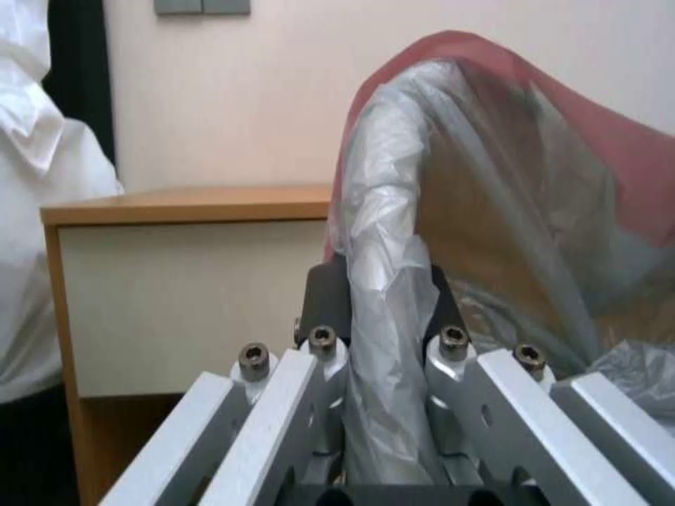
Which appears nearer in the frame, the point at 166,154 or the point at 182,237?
the point at 182,237

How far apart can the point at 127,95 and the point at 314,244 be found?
50.4 centimetres

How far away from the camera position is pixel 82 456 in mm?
389

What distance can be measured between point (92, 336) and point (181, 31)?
17.93 inches

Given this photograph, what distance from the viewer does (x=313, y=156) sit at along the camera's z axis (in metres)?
0.674

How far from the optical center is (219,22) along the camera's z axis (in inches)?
24.76

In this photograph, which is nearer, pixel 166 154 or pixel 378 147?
pixel 378 147

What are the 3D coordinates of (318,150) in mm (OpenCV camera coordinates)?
(-37, -149, 672)

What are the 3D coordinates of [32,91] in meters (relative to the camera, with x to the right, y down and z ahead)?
(-0.414, -0.164, 0.461)

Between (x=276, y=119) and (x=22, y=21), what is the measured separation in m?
0.372

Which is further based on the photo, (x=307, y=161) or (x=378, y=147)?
(x=307, y=161)

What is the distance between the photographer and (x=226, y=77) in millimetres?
643

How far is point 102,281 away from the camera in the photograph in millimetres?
357

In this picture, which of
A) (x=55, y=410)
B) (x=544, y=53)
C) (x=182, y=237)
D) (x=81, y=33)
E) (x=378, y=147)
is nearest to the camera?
(x=378, y=147)

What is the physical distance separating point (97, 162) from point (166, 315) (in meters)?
0.348

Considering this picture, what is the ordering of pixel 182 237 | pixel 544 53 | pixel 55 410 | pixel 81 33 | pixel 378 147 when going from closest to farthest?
pixel 378 147 → pixel 182 237 → pixel 55 410 → pixel 81 33 → pixel 544 53

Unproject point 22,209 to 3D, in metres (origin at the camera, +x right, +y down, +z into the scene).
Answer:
(-0.374, -0.037, 0.402)

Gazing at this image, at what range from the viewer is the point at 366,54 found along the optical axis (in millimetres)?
653

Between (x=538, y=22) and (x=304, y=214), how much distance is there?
61.0 centimetres

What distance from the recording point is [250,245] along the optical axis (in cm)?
36.0

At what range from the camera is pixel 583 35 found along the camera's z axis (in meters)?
0.671

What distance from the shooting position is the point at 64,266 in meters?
0.354
